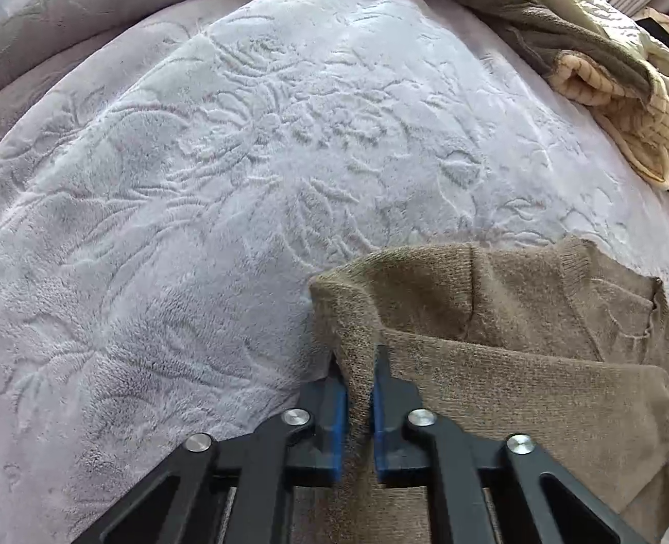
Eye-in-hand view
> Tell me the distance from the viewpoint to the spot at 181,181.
5 inches
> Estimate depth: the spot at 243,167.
5 inches
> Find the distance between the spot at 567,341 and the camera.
6 inches
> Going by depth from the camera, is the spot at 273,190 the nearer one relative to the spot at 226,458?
no
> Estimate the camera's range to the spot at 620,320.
6 inches
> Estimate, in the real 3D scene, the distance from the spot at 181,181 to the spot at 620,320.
11 inches
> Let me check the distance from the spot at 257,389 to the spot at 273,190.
3 inches
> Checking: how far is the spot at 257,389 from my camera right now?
4 inches
